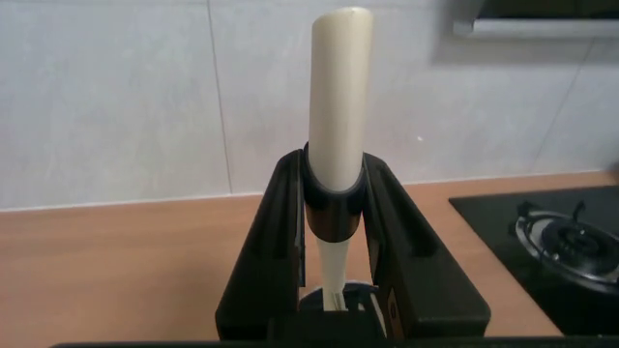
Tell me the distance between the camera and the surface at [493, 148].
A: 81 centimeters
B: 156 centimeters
A: 81 centimeters
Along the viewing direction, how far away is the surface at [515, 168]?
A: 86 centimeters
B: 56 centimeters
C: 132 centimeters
A: 86 centimeters
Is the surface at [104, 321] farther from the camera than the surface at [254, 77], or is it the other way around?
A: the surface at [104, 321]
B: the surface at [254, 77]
B: the surface at [254, 77]
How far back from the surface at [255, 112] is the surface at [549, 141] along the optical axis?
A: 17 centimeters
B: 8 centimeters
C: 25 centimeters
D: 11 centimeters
A: 17 centimeters
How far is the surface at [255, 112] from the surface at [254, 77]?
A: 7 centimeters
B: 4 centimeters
A: 7 centimeters
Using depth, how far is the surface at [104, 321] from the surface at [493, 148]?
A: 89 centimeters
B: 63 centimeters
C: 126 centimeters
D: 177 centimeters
A: 89 centimeters
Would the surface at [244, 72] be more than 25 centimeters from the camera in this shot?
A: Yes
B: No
A: Yes
